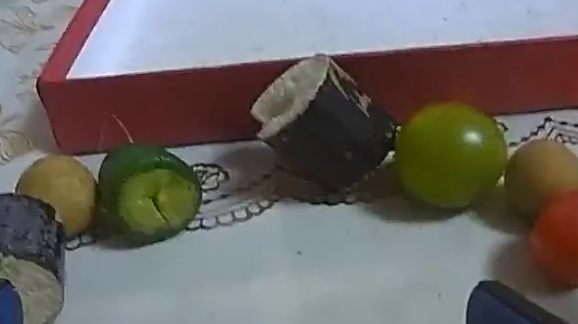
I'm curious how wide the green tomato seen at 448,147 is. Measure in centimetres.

3.5 centimetres.

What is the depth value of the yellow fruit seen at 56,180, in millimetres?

213 millimetres.

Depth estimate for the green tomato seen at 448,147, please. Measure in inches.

7.7 inches.

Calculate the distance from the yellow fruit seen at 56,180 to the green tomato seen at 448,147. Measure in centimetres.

12.4 centimetres.

